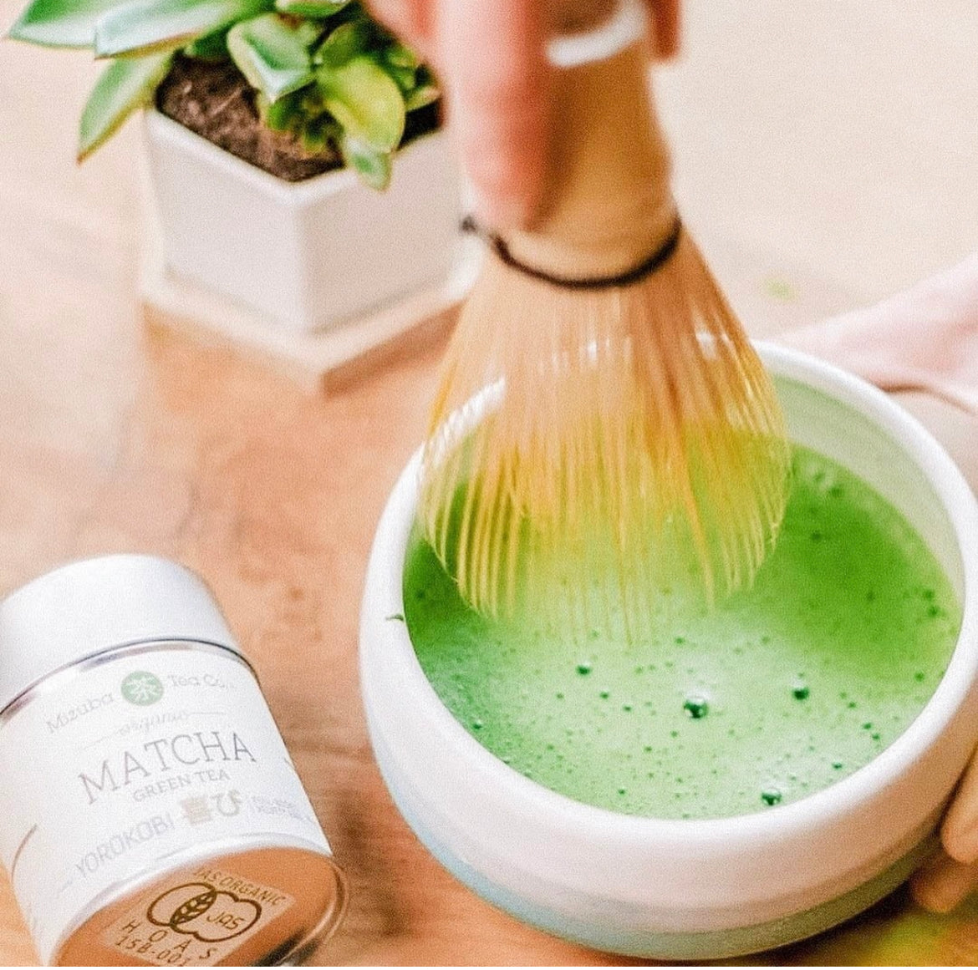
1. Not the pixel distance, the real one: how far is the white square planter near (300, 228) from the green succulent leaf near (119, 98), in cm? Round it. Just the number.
6
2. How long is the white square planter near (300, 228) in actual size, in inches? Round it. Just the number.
3
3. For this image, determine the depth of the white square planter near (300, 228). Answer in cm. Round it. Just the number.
59
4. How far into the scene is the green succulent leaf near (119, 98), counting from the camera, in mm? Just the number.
582
